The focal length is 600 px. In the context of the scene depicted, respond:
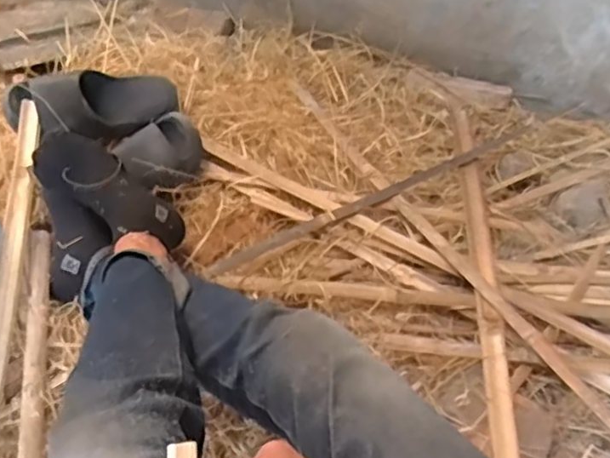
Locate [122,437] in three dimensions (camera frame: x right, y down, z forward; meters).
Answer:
(-0.148, 0.170, 0.493)

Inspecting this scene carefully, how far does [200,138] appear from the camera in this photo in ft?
3.46

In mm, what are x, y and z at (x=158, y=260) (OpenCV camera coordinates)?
(-190, 40, 785)

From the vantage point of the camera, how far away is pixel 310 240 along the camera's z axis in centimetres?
93.9

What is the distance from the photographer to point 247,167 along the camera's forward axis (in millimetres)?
1044

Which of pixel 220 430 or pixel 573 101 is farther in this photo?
pixel 573 101

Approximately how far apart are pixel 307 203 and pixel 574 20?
1.939ft

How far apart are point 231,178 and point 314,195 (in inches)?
5.73

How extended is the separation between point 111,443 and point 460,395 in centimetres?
47.2

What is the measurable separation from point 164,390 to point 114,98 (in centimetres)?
65.3

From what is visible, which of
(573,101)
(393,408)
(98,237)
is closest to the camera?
(393,408)

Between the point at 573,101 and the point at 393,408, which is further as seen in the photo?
the point at 573,101

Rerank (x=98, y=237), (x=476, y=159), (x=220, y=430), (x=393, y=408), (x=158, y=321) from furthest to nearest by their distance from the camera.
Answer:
(x=476, y=159) > (x=98, y=237) > (x=220, y=430) > (x=158, y=321) > (x=393, y=408)

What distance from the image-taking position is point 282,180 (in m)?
1.03

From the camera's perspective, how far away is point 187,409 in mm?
577

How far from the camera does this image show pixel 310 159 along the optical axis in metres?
1.06

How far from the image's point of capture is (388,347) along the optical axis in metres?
0.84

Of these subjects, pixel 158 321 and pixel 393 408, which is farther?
pixel 158 321

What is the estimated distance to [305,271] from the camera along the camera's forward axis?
0.95 meters

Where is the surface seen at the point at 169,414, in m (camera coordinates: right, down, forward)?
(-0.121, 0.166, 0.541)

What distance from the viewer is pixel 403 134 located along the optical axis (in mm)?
1149

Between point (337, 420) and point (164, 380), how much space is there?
0.568 feet

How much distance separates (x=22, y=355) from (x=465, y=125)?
826mm
